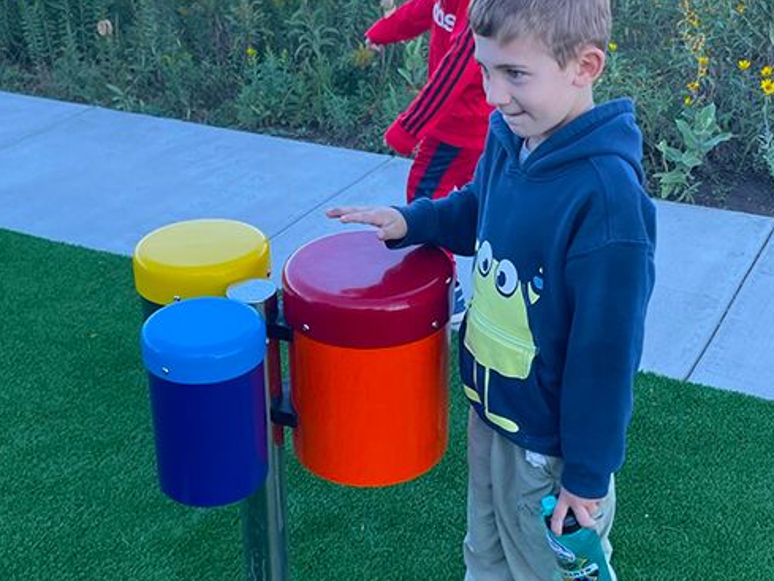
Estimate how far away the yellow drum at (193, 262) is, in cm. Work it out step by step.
Edge pixels: (133, 278), (269, 242)
Real size ≈ 26.7 cm
Apparent size = √((269 - 133)² + (278 - 242)²) = 141 px
Focal length ≈ 1130 px
Distance from the camera = focal length × real size / apparent size = 1130 × 26.7 / 141 = 214.0 cm
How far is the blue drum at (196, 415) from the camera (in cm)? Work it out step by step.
Edge pixels: (202, 297), (206, 507)
Real size ≈ 35.7 cm
Apparent size = √((206 - 202)² + (507 - 297)²) = 210 px
Distance from the camera = focal length × real size / apparent size = 1130 × 35.7 / 210 = 192.1 cm
